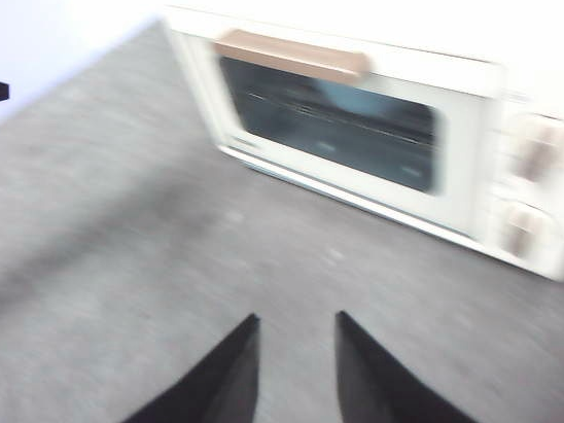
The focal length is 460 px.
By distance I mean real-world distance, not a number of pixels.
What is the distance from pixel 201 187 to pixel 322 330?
24.2cm

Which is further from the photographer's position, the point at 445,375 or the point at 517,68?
the point at 445,375

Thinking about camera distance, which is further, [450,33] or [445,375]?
[445,375]

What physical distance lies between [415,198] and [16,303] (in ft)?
1.34

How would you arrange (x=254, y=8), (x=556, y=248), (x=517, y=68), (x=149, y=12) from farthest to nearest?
1. (x=149, y=12)
2. (x=254, y=8)
3. (x=556, y=248)
4. (x=517, y=68)

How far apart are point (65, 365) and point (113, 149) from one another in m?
0.31

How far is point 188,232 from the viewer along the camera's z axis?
50.4cm

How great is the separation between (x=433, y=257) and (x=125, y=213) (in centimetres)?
34.6

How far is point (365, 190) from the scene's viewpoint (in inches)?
16.92

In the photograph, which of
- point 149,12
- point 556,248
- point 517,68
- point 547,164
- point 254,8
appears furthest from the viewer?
point 149,12

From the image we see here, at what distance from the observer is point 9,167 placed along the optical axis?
0.66 meters

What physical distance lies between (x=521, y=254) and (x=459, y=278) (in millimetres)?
60

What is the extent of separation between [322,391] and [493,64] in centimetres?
25.8

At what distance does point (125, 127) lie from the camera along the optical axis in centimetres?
67.1

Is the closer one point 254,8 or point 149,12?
point 254,8

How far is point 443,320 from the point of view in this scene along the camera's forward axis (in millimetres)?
376

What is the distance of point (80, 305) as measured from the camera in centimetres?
46.4

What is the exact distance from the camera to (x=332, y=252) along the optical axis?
1.463ft

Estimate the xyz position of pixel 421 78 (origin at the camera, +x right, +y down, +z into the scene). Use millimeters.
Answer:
(91, -87, 302)

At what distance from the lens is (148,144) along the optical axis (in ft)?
2.07

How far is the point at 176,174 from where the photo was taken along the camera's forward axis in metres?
0.58

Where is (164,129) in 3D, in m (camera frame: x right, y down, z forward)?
(-0.162, -0.114, 0.648)

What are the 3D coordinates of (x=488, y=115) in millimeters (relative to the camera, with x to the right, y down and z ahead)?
(130, -60, 291)
